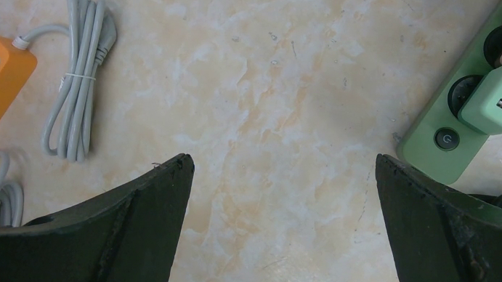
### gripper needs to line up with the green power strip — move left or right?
right

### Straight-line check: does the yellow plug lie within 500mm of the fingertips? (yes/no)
Yes.

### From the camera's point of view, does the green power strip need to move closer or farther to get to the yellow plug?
farther

